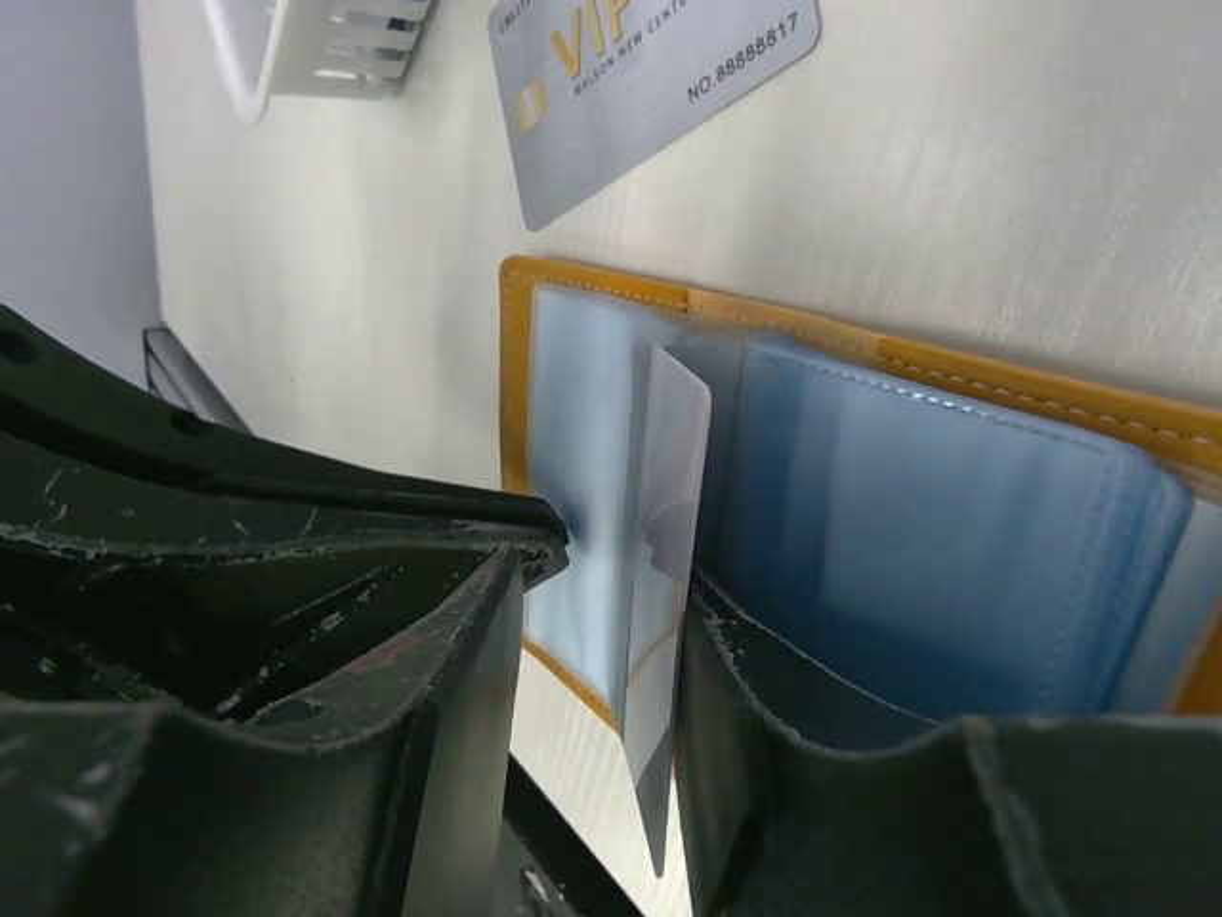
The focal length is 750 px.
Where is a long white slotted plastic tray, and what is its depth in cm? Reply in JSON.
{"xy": [340, 48], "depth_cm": 19.4}
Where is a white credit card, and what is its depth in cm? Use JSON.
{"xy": [604, 81], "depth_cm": 15.2}
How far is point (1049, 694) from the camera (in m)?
0.098
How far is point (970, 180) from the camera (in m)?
0.100
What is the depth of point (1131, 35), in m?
0.084
